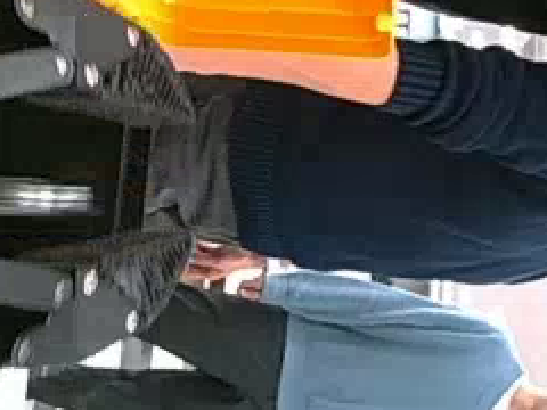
The camera is separated from point (511, 201) by 540 mm.
The distance from the camera to point (447, 338) is 1243 mm.
The nearer to the camera, of point (258, 322) and point (454, 249), is point (454, 249).
Measured from the camera, point (393, 395) is 1225 mm away.
